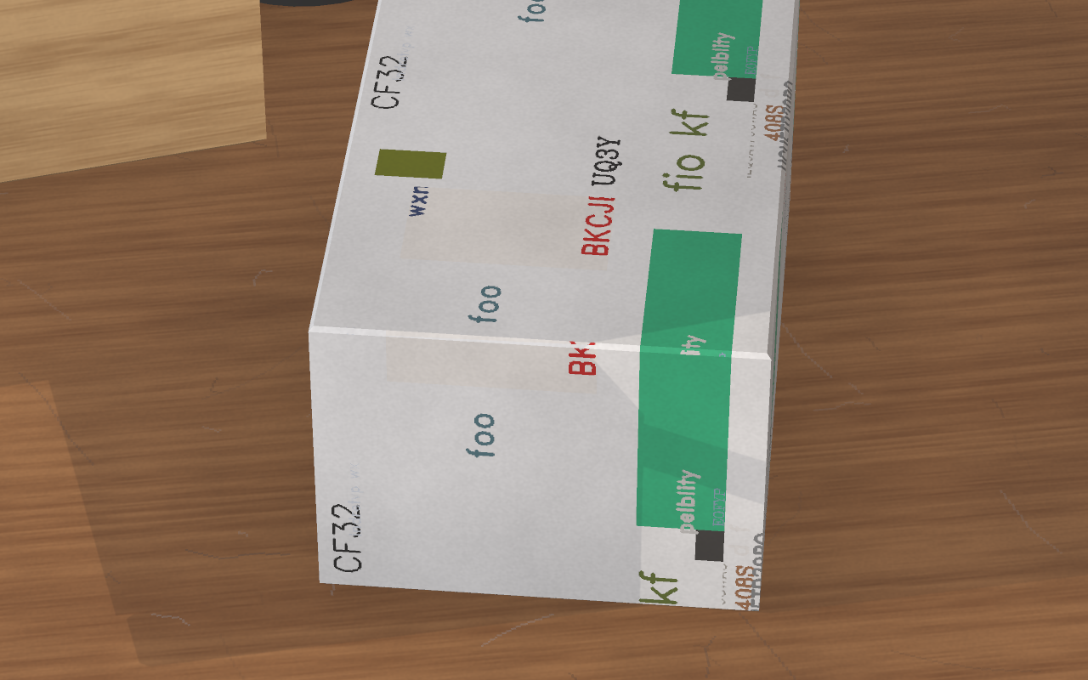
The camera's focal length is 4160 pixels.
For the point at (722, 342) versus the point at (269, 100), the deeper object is the point at (269, 100).
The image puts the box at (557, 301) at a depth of 0.74 metres.
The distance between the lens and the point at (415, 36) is 0.80 metres.
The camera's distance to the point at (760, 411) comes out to 0.74 metres.
